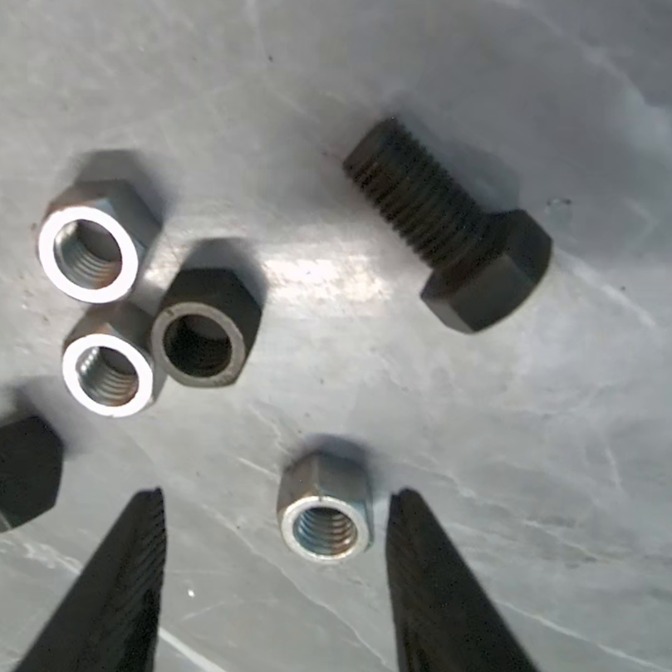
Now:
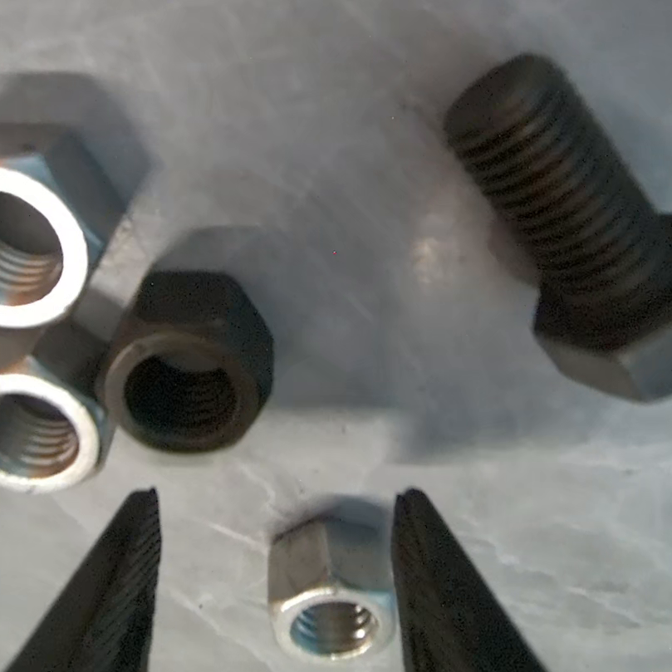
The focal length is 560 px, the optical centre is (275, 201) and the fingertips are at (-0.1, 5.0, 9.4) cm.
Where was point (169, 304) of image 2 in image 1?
[189, 286]
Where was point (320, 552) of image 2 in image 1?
[312, 474]
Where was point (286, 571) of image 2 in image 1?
[292, 492]
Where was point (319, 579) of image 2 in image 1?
[310, 491]
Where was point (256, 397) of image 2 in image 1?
[246, 344]
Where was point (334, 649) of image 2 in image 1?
[328, 550]
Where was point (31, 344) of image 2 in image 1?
[109, 317]
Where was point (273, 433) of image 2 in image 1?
[271, 382]
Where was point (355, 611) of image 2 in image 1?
[338, 517]
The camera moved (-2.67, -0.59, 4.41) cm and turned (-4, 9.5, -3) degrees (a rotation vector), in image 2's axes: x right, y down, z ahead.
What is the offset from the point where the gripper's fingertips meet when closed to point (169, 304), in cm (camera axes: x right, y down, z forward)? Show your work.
Same point in image 1: (189, 286)
Lens distortion: small
Corrected for the turn = (189, 286) rotated by (4, -9.5, 3) degrees = (88, 242)
Parallax in x = 88 - 169 = -81 px
Pixels from centre = 88 - 275 = -187 px
Depth = (focal length * move right - pixels from centre * move ahead) / parallax = (560 * (-2.67) - (-187) * 4.41) / (-81) = (-1495.2 - (-824.67)) / (-81) = -670.53 / (-81) = 8.3 cm
Right of the camera = (x - centre x) * depth / focal length = (169 - 275) * 8.3 / 560 = -1.6 cm
Down from the camera = (y - centre y) * depth / focal length = (304 - 201) * 8.3 / 560 = 1.5 cm
From the fingertips = (right, down, depth) - fingertips = (-1.6, 1.5, 8.3) - (-0.1, 5.0, 9.4) = (-1.5, -3.5, -1.1) cm
Is that point where the fingertips would close? no
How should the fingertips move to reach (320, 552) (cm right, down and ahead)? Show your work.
Same point in image 1: (312, 474)
Lens distortion: small
Corrected for the turn = (312, 474) rotated by (4, -9.5, 3) degrees = (206, 427)
Parallax in y = 427 - 552 = -125 px
Pixels from centre = 427 - 201 = 226 px
Depth = (focal length * move down - pixels from centre * move ahead) / parallax = (560 * (-0.59) - 226 * 4.41) / (-125) = (-330.4 - 996.66) / (-125) = -1327.06 / (-125) = 10.6 cm
Right of the camera ~ 0.8 cm
Down from the camera ~ 6.2 cm
From the fingertips = (right, down, depth) - fingertips = (0.8, 6.2, 10.6) - (-0.1, 5.0, 9.4) = (0.9, 1.2, 1.2) cm
Is that point where the fingertips would close? maybe
